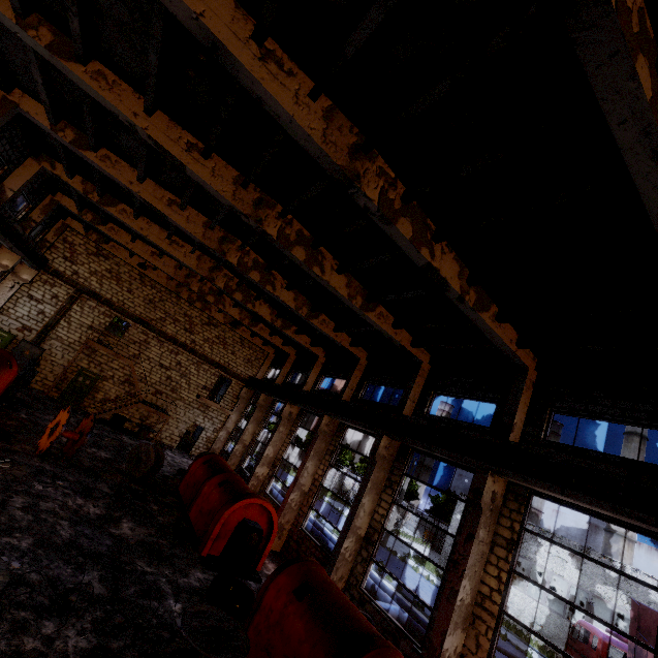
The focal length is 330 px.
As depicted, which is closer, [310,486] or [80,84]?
[80,84]

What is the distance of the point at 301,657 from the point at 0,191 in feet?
65.1

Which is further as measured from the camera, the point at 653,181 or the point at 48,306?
the point at 48,306

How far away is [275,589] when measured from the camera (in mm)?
8150

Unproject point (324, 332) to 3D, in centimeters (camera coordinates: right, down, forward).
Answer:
(-21, 16, 1728)

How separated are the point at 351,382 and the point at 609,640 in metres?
18.5

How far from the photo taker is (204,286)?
74.7 feet

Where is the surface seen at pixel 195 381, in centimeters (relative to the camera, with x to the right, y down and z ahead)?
(-1073, 424, 2664)

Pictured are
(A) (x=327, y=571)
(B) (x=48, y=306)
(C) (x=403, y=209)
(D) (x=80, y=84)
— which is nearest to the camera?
(C) (x=403, y=209)

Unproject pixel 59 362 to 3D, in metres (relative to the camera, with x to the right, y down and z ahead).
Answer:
(-18.04, 2.21, 22.15)

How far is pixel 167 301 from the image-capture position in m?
25.8

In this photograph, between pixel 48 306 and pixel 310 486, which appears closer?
pixel 310 486

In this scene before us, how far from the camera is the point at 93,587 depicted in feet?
23.0

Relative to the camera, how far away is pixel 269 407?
81.4 ft

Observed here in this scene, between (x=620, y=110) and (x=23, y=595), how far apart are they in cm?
1250

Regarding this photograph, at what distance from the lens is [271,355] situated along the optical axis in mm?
29724

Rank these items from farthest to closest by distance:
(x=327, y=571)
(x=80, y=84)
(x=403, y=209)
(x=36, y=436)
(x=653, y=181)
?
1. (x=36, y=436)
2. (x=327, y=571)
3. (x=80, y=84)
4. (x=403, y=209)
5. (x=653, y=181)

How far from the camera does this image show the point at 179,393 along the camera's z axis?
25966mm

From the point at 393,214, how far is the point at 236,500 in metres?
11.0

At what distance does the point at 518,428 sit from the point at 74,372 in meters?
26.3

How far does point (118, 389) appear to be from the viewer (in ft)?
78.2

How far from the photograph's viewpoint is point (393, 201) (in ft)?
25.8

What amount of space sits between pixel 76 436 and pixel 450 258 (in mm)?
15364
